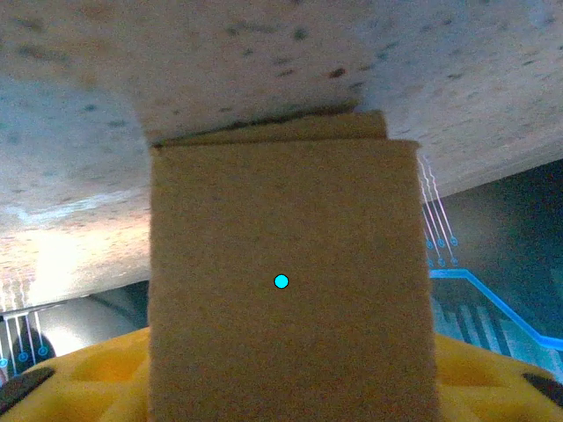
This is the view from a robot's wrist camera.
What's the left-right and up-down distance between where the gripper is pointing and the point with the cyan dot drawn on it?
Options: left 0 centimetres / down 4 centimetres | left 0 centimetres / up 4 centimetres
left 0 centimetres / up 4 centimetres
